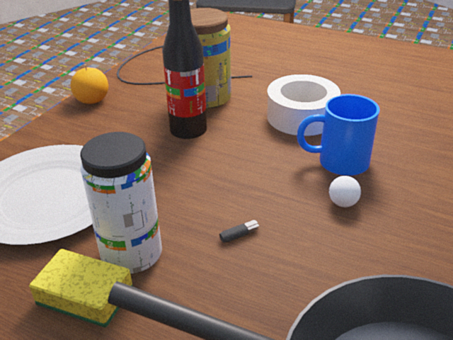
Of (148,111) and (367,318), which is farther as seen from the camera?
(148,111)

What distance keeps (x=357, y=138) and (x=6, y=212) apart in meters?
0.473

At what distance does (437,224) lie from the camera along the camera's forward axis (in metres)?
0.655

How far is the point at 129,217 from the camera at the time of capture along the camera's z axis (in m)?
0.544

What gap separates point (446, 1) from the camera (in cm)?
349.1

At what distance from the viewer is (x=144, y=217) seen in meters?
0.557

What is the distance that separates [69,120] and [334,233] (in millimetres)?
485

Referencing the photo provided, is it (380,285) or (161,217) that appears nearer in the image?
(380,285)

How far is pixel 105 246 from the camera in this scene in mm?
573

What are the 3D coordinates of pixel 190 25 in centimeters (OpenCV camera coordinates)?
(-5.0, -20.3, 73.5)

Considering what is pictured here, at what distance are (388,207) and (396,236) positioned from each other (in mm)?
53

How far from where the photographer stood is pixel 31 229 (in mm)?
651

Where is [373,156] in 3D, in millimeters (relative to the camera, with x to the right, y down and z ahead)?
(218, -19, 774)

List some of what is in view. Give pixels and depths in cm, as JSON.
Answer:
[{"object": "ball", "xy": [345, 191], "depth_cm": 66.0}, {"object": "sponge", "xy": [78, 287], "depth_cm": 54.4}]

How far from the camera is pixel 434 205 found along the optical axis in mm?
685

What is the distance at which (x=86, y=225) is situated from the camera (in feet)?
2.110

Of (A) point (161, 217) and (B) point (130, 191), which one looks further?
(A) point (161, 217)

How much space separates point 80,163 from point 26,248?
0.544ft
